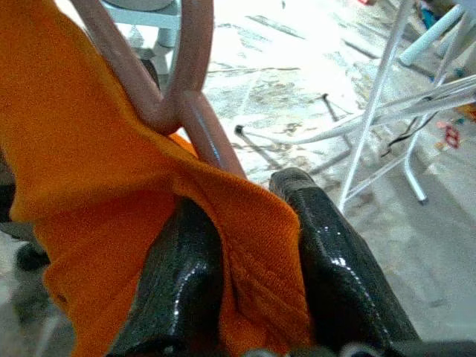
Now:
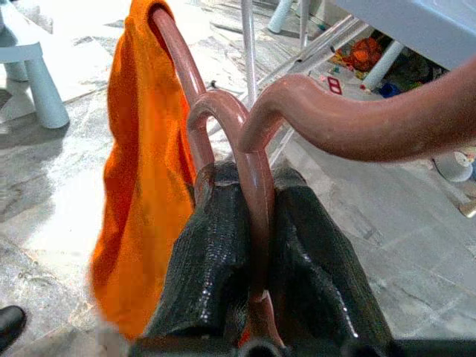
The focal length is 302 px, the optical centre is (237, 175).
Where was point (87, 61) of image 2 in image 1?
[221, 44]
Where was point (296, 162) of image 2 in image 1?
[381, 199]
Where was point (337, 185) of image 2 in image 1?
[418, 239]
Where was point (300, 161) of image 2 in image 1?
[385, 199]
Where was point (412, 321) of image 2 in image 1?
out of view
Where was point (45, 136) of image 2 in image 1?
hidden
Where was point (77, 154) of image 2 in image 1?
hidden
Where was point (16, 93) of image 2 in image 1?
[158, 55]
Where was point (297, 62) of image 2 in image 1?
[424, 99]
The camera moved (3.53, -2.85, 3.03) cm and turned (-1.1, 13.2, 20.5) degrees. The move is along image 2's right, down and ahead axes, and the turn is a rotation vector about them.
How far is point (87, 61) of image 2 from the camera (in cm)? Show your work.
In image 1: (221, 44)
Lens distortion: small
Corrected for the turn = (221, 44) rotated by (1.1, -13.2, -20.5) degrees = (100, 57)
Parallax in x = 100 − 87 = 13 px
Pixels from centre = 100 − 237 = -137 px
Depth = (focal length × move right − pixels from centre × move ahead) ÷ parallax = (302 × 3.53 − (-137) × 3.03) ÷ 13 = (1066.06 − (-415.11)) ÷ 13 = 1481.17 ÷ 13 = 113.9 cm
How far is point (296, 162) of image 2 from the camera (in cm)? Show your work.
In image 1: (381, 199)
Lens distortion: small
Corrected for the turn = (381, 199) rotated by (1.1, -13.2, -20.5) degrees = (302, 155)
Parallax in y = 155 − 162 = -7 px, too small to triangulate
Estimated depth ≈ 113.0 cm
